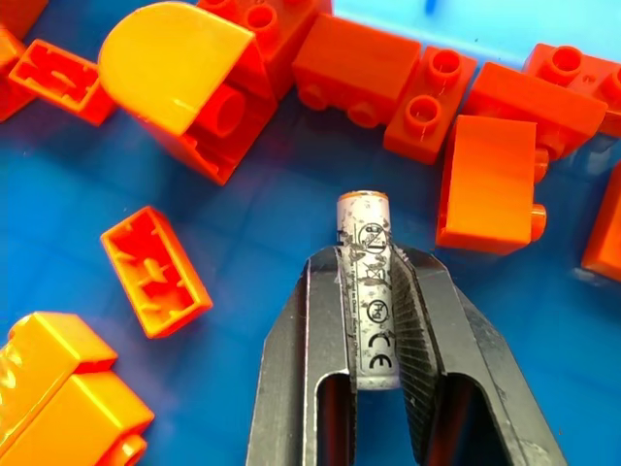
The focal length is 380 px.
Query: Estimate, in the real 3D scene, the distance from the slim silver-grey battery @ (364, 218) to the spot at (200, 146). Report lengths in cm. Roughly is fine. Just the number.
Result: 5
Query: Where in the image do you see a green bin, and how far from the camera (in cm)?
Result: not visible
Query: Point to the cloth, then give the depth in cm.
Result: no cloth in this image
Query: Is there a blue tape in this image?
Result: no
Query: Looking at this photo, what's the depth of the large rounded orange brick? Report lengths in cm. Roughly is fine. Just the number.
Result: 9
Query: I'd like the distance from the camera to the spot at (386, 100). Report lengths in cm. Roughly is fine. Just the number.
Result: 11
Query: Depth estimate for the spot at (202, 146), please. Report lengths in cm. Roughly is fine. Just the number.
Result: 11
